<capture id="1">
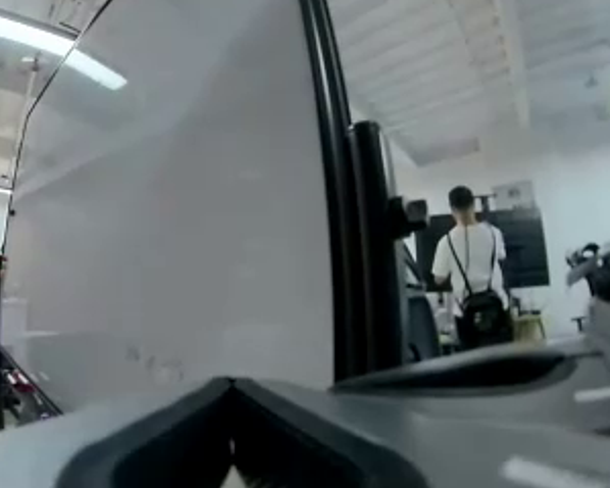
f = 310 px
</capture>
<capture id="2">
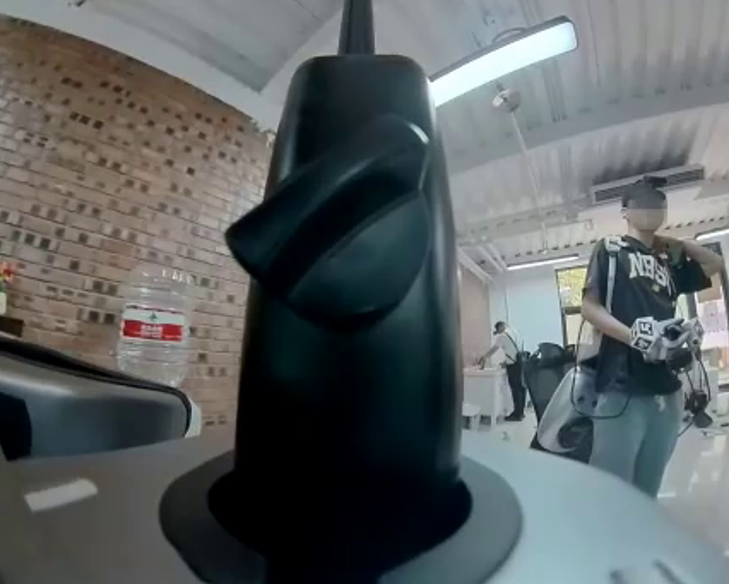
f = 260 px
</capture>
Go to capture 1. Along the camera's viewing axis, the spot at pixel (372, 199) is 0.151 metres out.
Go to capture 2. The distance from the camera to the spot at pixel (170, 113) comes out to 0.868 metres.
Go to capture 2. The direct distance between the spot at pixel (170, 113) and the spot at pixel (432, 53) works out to 1.448 metres.
